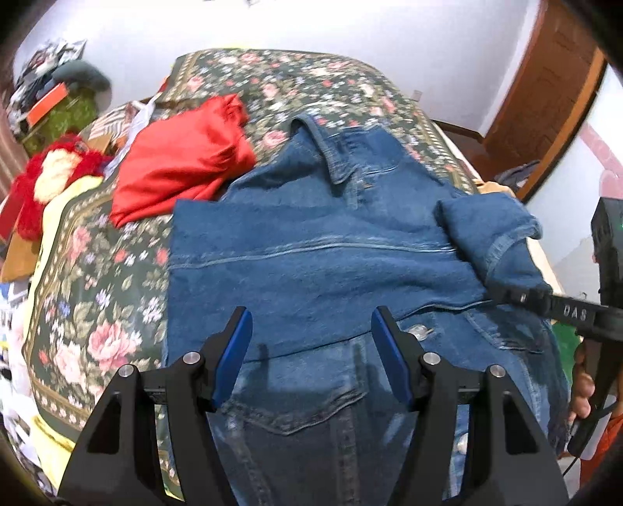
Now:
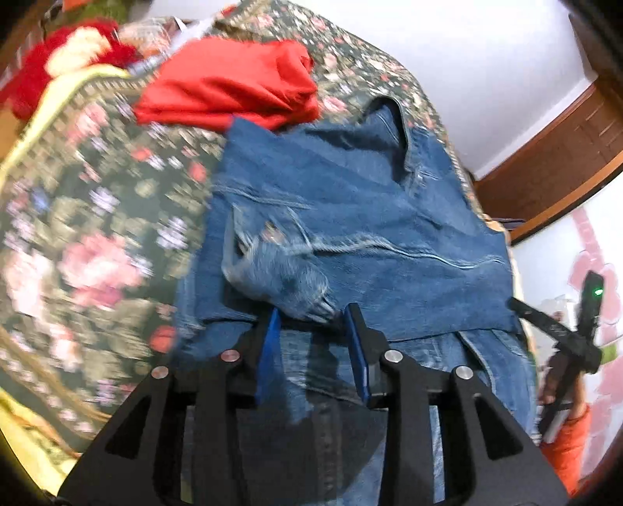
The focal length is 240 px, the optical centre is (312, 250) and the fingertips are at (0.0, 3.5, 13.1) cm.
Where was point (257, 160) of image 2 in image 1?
[196, 232]
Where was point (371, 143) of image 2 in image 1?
[297, 171]
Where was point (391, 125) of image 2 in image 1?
[308, 145]
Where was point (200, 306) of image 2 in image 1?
[169, 359]
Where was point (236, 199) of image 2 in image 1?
[182, 272]
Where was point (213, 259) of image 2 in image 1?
[172, 324]
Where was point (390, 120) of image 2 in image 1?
[306, 141]
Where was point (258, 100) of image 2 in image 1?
[194, 175]
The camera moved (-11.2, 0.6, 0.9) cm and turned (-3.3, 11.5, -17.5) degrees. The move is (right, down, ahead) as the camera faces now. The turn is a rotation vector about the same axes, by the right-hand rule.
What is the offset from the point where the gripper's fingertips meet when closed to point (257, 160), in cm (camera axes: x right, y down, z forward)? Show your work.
In image 1: (196, 232)
Lens distortion: too large to triangulate
Estimated depth: about 20.8 cm
Right of the camera: about -5.1 cm
Down from the camera: about -8.4 cm
From the fingertips = (right, down, depth) - fingertips = (-5.1, -8.4, 20.8) - (0.0, 3.5, 13.1) = (-5.1, -11.9, 7.7) cm
Between the fingers? no
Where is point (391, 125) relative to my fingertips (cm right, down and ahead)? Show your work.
In image 1: (308, 145)
Lens distortion: too large to triangulate
Estimated depth: about 24.9 cm
Right of the camera: about 9.5 cm
Down from the camera: about -15.1 cm
From the fingertips = (right, down, depth) - fingertips = (9.5, -15.1, 24.9) - (0.0, 3.5, 13.1) = (9.5, -18.6, 11.8) cm
Between the fingers? no
